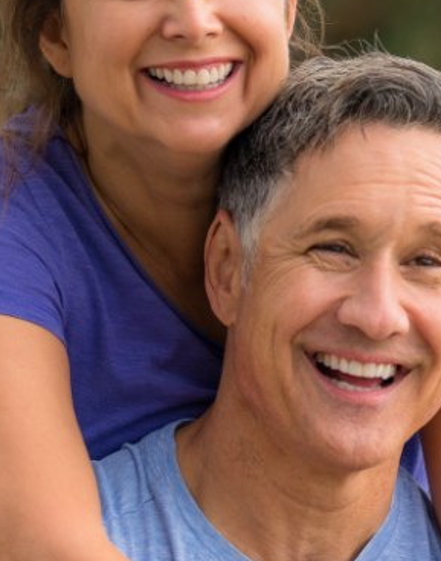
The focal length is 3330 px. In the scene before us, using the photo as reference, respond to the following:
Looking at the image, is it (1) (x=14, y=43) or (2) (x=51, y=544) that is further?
(1) (x=14, y=43)

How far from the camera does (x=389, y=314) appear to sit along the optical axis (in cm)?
469

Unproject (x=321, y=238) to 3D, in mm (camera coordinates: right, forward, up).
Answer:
(145, 4781, 60)

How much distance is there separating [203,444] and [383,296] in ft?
1.78

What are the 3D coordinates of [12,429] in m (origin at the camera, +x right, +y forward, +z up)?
(-0.30, 4.75, -0.21)

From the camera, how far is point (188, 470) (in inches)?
201

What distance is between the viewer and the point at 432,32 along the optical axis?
2092cm

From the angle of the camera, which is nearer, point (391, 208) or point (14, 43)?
point (391, 208)

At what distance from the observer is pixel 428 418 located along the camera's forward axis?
4941mm

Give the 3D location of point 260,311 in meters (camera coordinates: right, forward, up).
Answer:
(0.06, 4.88, -0.05)

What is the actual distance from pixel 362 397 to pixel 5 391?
20.2 inches

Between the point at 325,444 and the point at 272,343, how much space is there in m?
0.17

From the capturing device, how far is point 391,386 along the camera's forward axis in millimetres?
4797

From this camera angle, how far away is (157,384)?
17.4 ft

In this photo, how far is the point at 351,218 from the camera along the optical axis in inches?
187

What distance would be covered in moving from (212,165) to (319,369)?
561 millimetres

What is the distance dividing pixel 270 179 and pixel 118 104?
1.09 ft

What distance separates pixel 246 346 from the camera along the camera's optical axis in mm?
4921

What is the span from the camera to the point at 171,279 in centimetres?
541

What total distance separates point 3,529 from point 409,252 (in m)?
0.71
